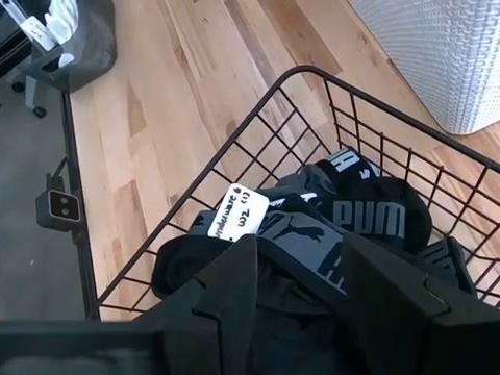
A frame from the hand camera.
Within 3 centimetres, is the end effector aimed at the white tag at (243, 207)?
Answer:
No.
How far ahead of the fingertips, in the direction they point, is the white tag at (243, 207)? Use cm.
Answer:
15.1 centimetres forward.
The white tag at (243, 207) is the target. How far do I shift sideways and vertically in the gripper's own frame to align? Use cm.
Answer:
3.5 centimetres left, 5.3 centimetres down.
